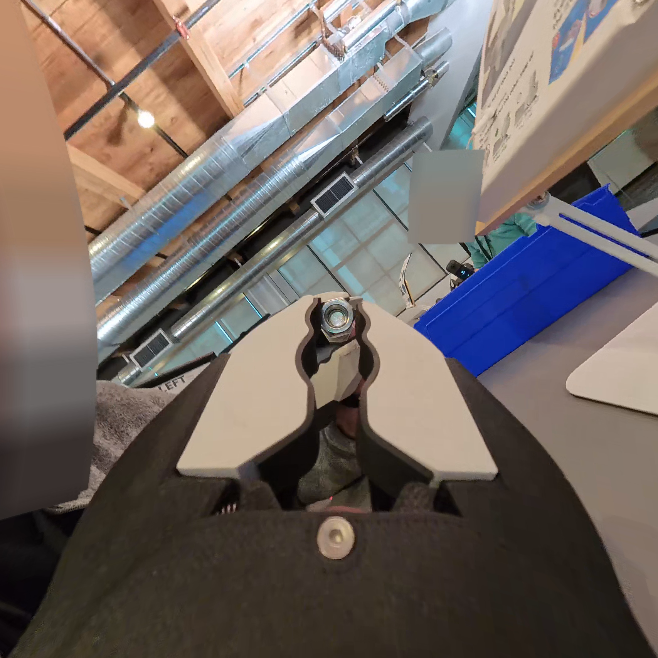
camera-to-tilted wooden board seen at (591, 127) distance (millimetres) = 137
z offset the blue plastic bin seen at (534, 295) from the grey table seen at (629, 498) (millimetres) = 241
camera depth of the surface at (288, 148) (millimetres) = 3538
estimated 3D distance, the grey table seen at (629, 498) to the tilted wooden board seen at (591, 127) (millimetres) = 182
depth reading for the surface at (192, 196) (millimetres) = 2819
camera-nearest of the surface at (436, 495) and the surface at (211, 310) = surface at (436, 495)
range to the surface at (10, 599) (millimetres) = 206
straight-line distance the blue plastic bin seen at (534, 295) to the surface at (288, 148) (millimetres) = 3824
